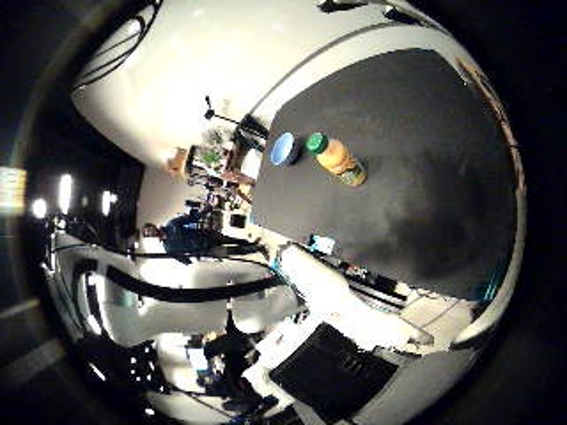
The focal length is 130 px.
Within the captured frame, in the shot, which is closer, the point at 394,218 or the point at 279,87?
the point at 394,218

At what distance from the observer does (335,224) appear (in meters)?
0.391

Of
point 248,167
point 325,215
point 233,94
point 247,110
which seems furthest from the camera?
point 248,167

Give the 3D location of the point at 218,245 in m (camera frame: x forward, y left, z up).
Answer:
(1.530, 0.771, -0.439)

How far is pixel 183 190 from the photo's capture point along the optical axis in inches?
188.59

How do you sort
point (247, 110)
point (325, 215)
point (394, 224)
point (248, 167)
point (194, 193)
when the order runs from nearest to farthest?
point (394, 224) < point (325, 215) < point (247, 110) < point (248, 167) < point (194, 193)

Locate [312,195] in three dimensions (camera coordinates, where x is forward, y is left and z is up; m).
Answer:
(0.491, -0.112, 0.050)

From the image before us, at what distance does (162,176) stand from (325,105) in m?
6.245

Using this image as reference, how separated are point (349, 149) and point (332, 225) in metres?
0.255

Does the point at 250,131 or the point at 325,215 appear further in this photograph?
the point at 250,131

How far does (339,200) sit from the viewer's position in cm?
39.7

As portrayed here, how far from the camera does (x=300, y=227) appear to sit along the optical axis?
19.90 inches

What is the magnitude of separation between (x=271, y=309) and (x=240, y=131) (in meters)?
1.635

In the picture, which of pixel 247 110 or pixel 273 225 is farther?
pixel 247 110

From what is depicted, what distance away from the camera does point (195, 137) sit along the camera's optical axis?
1658mm

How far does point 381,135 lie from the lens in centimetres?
30.7

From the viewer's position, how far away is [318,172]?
49.1cm

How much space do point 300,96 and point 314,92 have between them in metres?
0.150

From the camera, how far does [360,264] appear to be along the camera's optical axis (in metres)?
0.304

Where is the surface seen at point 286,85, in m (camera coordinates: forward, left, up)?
(0.720, -0.027, 0.846)

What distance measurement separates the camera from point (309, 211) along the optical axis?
48.7 centimetres

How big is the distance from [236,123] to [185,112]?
664mm

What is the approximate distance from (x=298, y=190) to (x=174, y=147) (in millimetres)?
2934
